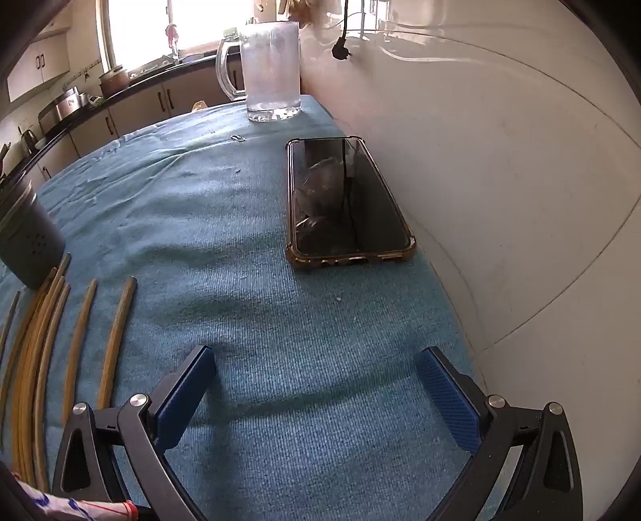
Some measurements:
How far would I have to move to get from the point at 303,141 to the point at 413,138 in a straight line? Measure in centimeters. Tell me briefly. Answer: approx 18.4 cm
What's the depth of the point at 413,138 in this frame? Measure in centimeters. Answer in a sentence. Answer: It's about 29.9 cm away.
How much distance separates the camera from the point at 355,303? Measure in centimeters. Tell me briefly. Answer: Roughly 13.2 cm from the viewpoint.
